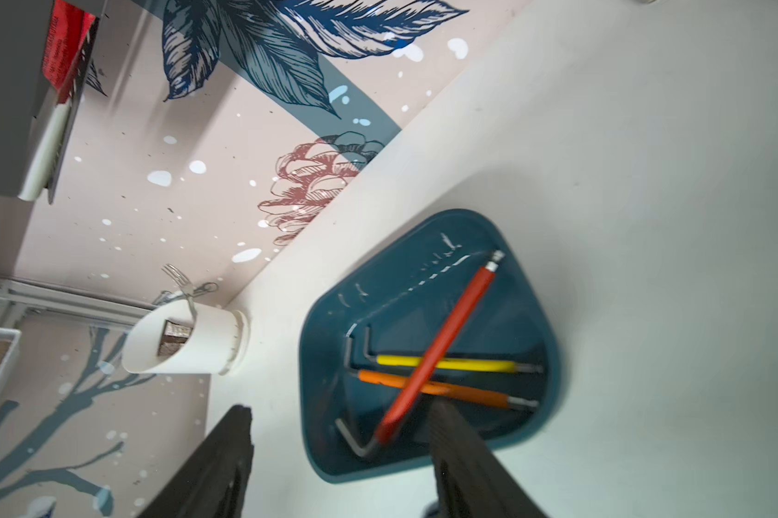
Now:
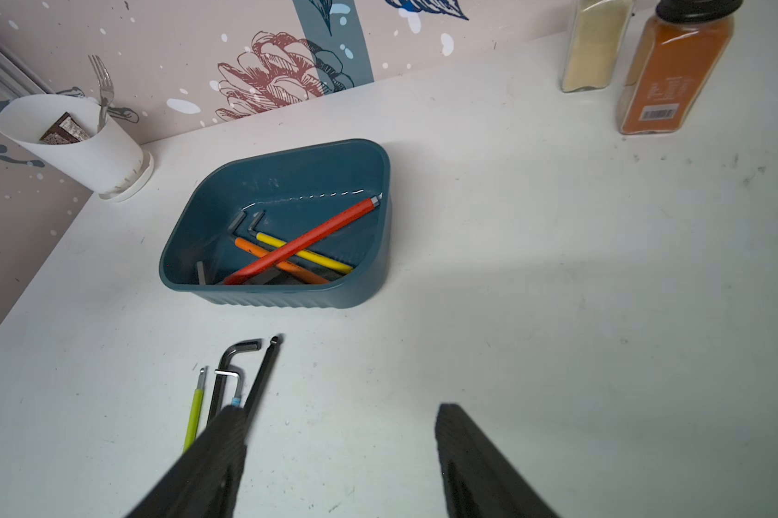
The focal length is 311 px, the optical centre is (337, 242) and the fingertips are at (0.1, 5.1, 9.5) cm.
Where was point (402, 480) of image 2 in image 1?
out of view
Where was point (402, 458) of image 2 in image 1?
out of view
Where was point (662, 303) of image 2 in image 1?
out of view
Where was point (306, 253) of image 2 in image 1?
[447, 361]
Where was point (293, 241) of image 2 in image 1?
[426, 353]
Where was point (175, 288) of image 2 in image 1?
[337, 482]
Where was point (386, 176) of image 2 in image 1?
[492, 231]
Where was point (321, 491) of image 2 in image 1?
out of view
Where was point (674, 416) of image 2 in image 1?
out of view
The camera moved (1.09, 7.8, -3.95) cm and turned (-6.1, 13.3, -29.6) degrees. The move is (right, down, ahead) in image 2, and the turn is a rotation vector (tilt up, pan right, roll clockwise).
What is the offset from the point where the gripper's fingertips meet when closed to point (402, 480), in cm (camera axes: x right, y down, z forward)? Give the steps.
In image 1: out of view, so can't triangulate
Estimated depth ~ 21.5 cm
Right of the camera ~ 4.5 cm
Down from the camera ~ 15.4 cm
From the fingertips = (right, down, depth) - fingertips = (4.5, 15.4, 21.5) - (0.1, 5.1, 9.5) = (4.4, 10.3, 12.0) cm
Between the fingers? no
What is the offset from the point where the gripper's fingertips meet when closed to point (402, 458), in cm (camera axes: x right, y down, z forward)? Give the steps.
In image 1: out of view, so can't triangulate
Estimated depth ~ 22.2 cm
Right of the camera ~ 4.6 cm
Down from the camera ~ 14.4 cm
From the fingertips = (right, down, depth) - fingertips = (4.6, 14.4, 22.2) - (0.1, 5.1, 9.5) = (4.5, 9.3, 12.7) cm
Between the fingers? no
